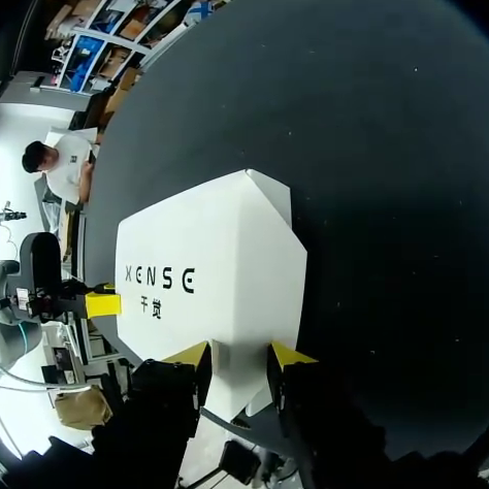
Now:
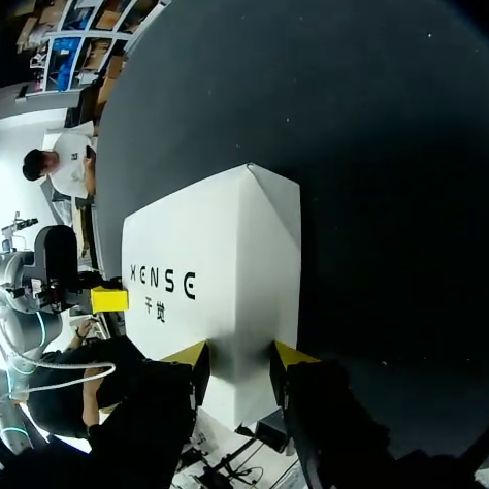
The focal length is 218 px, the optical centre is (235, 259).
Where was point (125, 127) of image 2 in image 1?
[132, 134]
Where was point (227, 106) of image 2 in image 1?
[236, 121]
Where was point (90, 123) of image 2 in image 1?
[94, 129]
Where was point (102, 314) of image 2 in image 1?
[74, 323]
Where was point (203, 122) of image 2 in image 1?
[212, 133]
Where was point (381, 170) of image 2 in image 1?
[363, 175]
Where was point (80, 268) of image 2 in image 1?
[63, 275]
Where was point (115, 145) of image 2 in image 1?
[118, 151]
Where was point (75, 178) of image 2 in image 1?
[70, 182]
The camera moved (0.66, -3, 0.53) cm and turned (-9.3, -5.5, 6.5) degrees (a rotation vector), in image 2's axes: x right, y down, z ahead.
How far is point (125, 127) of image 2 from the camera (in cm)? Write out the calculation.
Match in image 1: (132, 134)
Lens distortion: too large to triangulate
Depth ~ 32.7 cm
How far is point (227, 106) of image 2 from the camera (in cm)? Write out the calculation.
Match in image 1: (236, 121)
Lens distortion: too large to triangulate
Depth ~ 14.2 cm
